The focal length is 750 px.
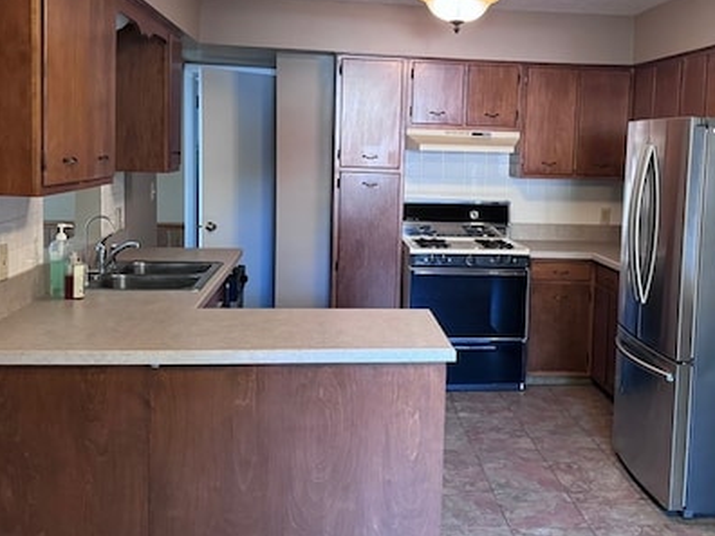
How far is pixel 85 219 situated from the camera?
3.67 meters

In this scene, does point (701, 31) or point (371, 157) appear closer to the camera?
point (701, 31)

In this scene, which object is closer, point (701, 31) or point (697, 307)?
point (697, 307)

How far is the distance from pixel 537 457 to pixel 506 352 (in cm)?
108

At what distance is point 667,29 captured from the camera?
4361 mm

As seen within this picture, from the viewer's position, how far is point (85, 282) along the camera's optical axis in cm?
314

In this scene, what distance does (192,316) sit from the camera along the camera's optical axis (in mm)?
2779

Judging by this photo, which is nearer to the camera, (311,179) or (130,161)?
(130,161)

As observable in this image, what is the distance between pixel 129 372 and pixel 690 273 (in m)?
2.17

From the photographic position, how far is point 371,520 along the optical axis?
98.1 inches

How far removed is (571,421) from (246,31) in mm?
3085

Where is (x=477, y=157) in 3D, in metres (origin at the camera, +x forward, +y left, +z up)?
(5.30, -0.86, 0.79)

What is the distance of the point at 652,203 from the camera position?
127 inches

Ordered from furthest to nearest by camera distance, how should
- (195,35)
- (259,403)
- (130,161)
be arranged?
(195,35), (130,161), (259,403)

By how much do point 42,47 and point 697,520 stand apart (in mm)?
3059

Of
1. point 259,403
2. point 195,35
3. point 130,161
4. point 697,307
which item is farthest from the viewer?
point 195,35

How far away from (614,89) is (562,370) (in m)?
1.95

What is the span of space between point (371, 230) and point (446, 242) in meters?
0.52

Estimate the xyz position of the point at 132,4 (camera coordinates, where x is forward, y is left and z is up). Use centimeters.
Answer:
(327, 96, 114)

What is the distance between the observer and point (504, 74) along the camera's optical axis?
4906 millimetres

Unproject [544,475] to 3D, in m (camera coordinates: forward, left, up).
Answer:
(3.61, -0.90, -1.00)

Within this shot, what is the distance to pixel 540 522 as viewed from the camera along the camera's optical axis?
316 centimetres

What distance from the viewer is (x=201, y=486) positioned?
246cm
